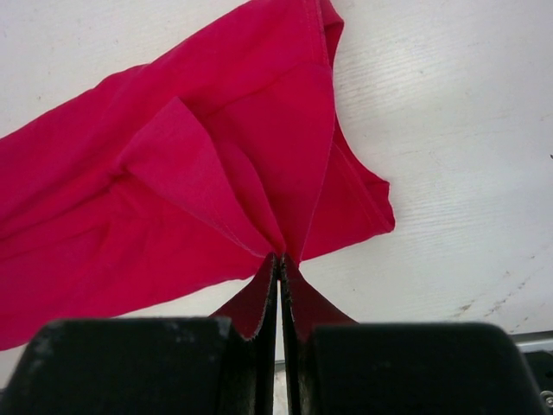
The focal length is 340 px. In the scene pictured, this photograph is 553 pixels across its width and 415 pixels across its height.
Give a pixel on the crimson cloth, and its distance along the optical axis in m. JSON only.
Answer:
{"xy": [173, 173], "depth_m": 0.290}

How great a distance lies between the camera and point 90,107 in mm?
301

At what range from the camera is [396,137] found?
0.908 ft

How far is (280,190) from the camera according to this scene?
0.904 ft

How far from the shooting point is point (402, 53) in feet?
0.864

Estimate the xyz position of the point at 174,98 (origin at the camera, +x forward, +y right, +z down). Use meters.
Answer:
(0.282, -0.091, -0.095)

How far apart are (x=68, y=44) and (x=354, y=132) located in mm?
276

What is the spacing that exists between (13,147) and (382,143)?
0.337 metres

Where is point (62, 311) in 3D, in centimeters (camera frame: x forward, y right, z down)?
(36.1, -23.7, 10.6)

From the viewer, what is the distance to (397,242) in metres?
0.294

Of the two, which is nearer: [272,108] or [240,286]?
[272,108]

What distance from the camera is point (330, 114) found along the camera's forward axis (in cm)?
26.4

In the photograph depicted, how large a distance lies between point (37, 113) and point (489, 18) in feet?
1.337

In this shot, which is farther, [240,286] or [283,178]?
[240,286]

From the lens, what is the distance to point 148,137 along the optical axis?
0.936 ft

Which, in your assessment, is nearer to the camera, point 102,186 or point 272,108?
point 272,108

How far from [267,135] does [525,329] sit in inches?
10.85

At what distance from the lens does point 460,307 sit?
0.967 ft
